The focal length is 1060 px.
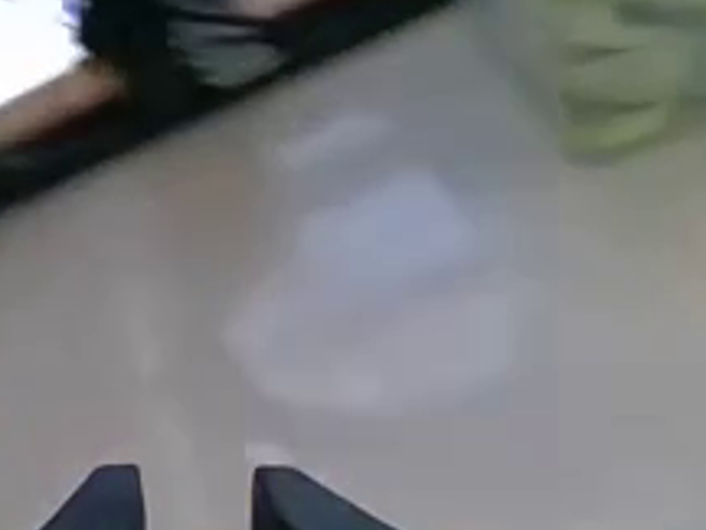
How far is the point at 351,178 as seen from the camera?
704 mm

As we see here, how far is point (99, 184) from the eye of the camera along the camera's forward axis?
0.778 metres

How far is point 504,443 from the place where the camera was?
52.7 centimetres

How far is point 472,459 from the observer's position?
0.525 meters

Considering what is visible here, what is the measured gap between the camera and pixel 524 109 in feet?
2.321

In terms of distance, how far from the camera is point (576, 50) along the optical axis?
1.990 feet

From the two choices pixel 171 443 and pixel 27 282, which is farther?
pixel 27 282

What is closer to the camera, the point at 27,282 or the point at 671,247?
the point at 671,247

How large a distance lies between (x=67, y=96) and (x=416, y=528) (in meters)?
0.517

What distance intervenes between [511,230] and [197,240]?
20.0 cm

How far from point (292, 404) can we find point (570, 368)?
13.9 centimetres

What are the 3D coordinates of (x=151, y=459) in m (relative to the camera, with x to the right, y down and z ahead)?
(-0.110, 0.107, 0.571)

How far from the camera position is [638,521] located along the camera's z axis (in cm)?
48.2

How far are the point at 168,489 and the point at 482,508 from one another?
0.162 meters

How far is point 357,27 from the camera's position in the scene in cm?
81.8

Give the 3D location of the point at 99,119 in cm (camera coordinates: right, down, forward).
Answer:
(-19.9, -11.5, 82.2)

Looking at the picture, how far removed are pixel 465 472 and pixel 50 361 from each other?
277mm

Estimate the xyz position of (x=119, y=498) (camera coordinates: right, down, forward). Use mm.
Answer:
(-21, 21, 92)

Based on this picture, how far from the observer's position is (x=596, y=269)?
0.595 meters

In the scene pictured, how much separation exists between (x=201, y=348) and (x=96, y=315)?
0.297 feet
